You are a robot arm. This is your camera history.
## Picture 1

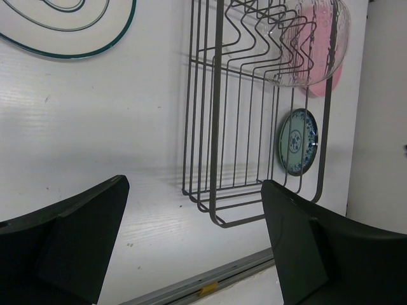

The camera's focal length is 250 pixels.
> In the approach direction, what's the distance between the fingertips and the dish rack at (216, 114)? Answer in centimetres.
12.7 cm in the pointing direction.
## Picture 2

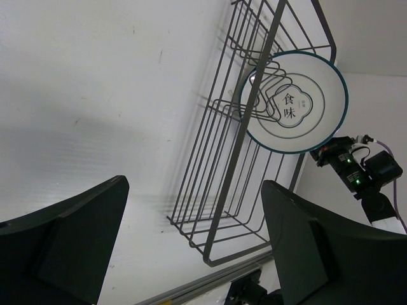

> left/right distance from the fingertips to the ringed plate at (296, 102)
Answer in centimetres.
Probably 16.5 cm to the right.
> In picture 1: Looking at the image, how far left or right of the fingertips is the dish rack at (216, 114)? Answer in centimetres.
Best guess: 2.0 cm to the right.
